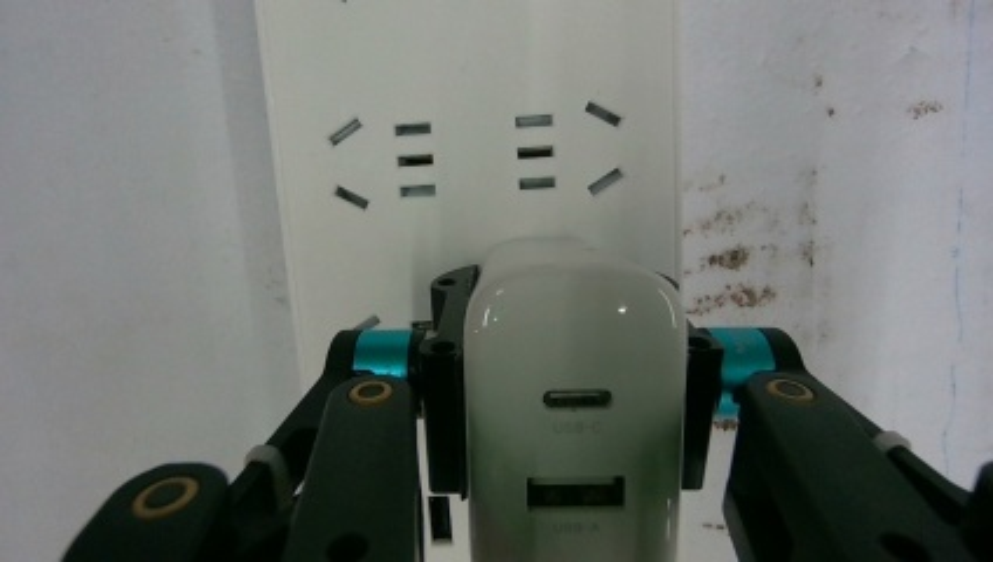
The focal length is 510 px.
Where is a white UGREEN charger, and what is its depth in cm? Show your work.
Pixel: (574, 319)
Opposite edges: (467, 400), (682, 400)
Size in pixels = 682 − 467 = 215 px
True size ≈ 3.0 cm
Depth = focal length × true size / size in pixels = 510 × 3.0 / 215 = 7.1 cm
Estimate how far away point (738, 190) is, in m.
0.13
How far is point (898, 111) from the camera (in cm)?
12.9
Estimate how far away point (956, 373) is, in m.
0.14
